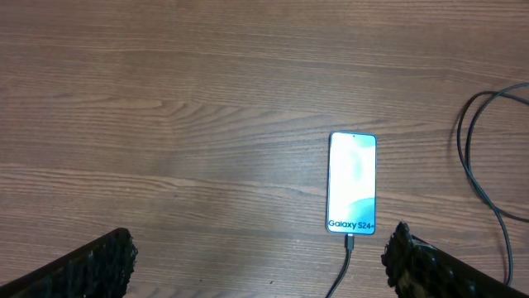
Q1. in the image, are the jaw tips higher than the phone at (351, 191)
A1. no

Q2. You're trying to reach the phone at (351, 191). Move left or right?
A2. right

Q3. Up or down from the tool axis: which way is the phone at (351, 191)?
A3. down

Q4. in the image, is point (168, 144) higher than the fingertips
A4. yes

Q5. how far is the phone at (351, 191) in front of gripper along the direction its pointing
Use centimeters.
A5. 27.8 centimeters

